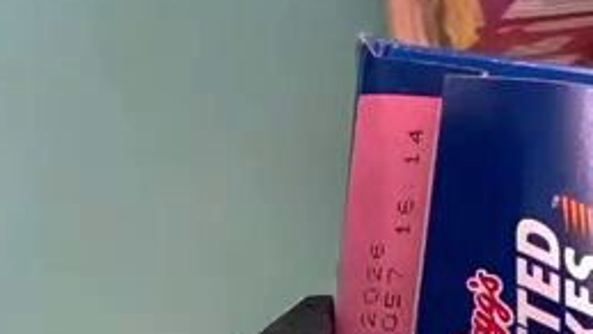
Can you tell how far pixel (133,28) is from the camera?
312 mm
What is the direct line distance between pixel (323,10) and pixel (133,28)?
76 mm
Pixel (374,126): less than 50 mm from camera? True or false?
False
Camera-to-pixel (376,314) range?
101 mm
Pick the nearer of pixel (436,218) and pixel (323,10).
Pixel (436,218)
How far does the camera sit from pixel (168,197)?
302 mm
